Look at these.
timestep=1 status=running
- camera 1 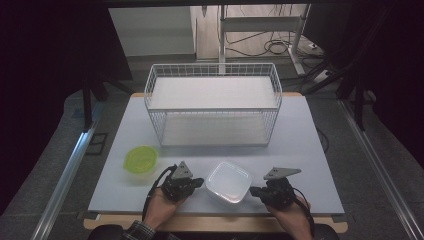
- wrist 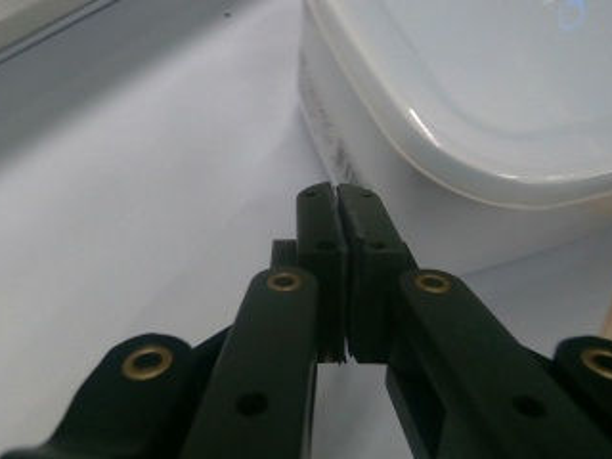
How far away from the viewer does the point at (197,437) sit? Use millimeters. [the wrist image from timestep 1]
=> 47 mm
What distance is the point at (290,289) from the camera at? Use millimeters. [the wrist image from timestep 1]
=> 75 mm
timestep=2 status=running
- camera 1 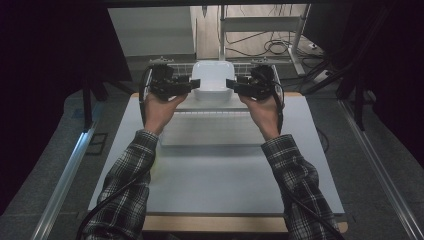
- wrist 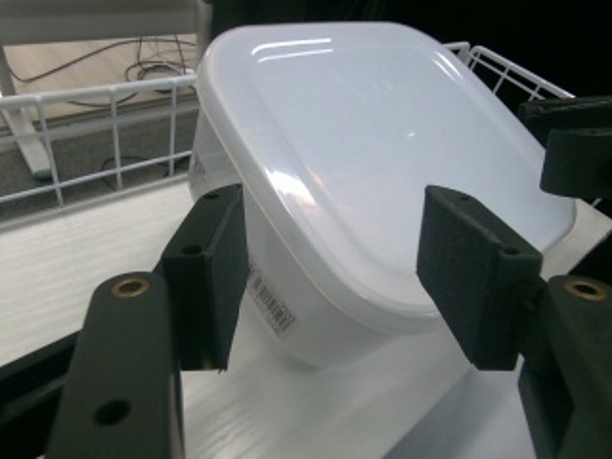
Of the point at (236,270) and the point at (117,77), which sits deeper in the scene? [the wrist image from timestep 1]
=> the point at (117,77)
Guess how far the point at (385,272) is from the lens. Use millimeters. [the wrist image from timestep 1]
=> 83 mm
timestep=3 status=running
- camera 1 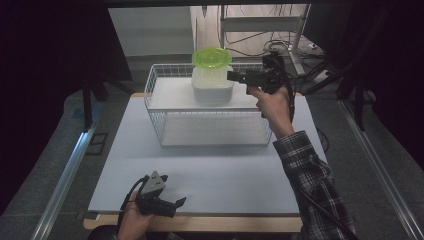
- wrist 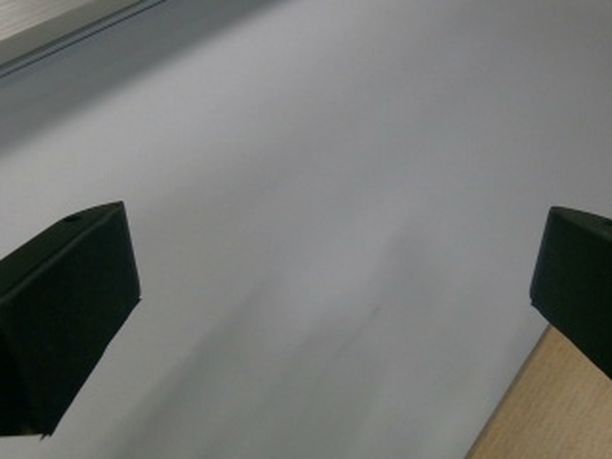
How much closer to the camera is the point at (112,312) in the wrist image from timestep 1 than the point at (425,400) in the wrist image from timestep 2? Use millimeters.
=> 229 mm
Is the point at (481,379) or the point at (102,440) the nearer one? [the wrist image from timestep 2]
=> the point at (102,440)
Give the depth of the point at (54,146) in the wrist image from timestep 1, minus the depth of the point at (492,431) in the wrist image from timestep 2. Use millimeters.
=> -213 mm
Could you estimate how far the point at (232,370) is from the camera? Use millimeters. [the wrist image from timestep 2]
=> 335 mm
